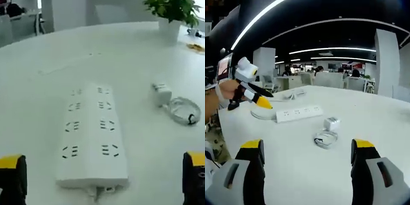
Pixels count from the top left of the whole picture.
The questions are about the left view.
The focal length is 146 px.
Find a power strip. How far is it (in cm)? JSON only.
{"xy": [91, 135], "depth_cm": 19.5}
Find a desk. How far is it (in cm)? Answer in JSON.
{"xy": [32, 88], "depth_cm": 35.3}
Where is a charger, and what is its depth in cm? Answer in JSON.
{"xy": [161, 93], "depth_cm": 27.6}
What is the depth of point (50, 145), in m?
0.21
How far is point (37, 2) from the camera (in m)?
3.95
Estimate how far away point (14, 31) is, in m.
1.53
